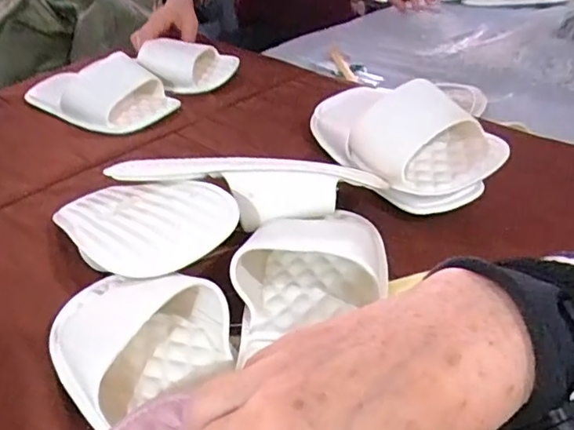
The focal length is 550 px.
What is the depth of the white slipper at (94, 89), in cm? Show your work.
Edge pixels: (24, 96), (180, 106)
True size across the line of sight ≈ 21.0 cm
Size in pixels = √((180 − 24)² + (106 − 96)²) = 156 px
Distance = focal length × true size / size in pixels = 550 × 21.0 / 156 = 74.0 cm
